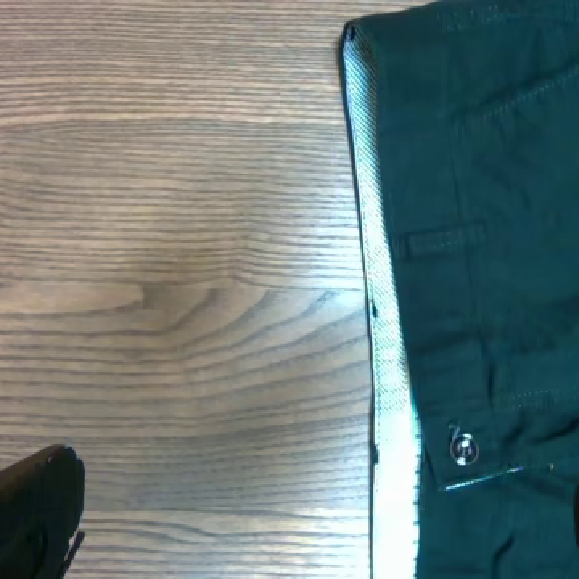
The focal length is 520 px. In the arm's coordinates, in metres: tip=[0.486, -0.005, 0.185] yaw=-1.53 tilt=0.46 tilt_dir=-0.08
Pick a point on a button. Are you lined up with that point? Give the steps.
Button: pixel (462, 447)
Going straight down, the gripper lands at: (310, 353)
Error right in the picture ~ 0.082 m
Error up in the picture ~ -0.049 m
Picture right, in the arm's axes = (cos(yaw), sin(yaw)) = (cos(-1.53), sin(-1.53)) = (0.041, -0.999)
Picture up, in the arm's axes = (-sin(yaw), cos(yaw)) = (0.999, 0.041)
Move = error right * picture right + error up * picture up = 0.082 * (0.041, -0.999) + (-0.049) * (0.999, 0.041) = (-0.046, -0.084) m
Goal = tip + move = (0.486, -0.005) + (-0.046, -0.084) = (0.440, -0.089) m
Length of the move = sqrt((-0.046)**2 + (-0.084)**2) = 0.096 m
Lined up (within 0.02 m)? 0.096 >= 0.02, so no
